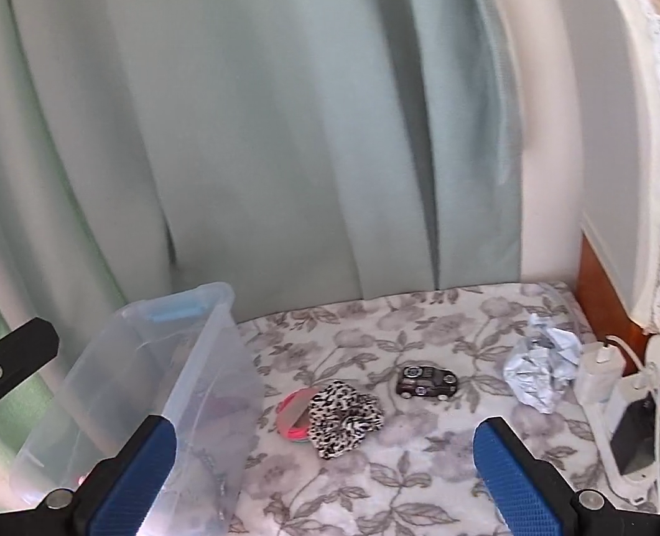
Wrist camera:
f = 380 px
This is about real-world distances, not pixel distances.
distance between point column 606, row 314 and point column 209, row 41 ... 539 mm
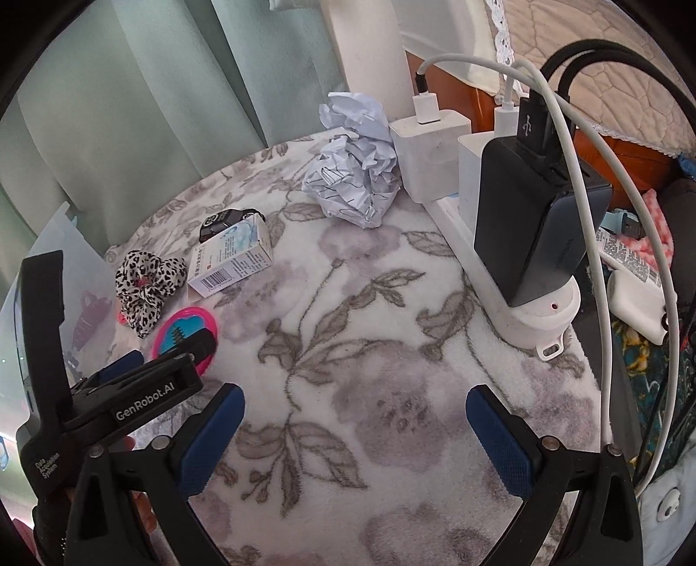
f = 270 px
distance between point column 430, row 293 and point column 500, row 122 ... 101 mm
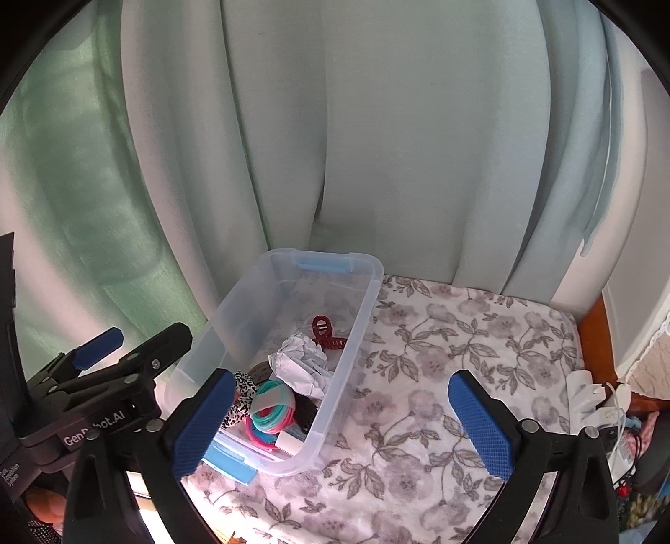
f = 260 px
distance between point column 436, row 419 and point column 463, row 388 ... 280 mm
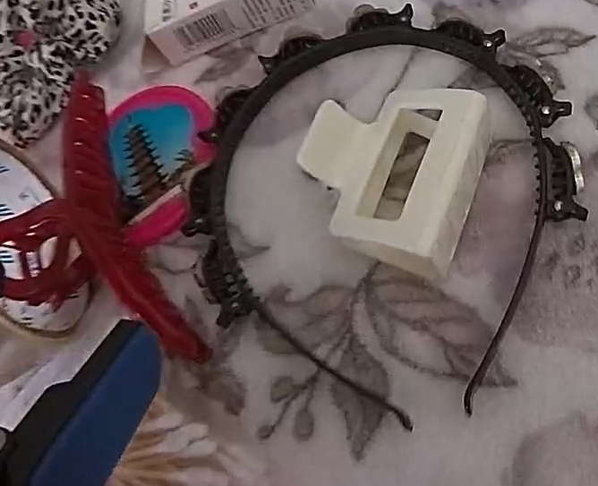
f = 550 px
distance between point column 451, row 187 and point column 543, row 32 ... 84 mm
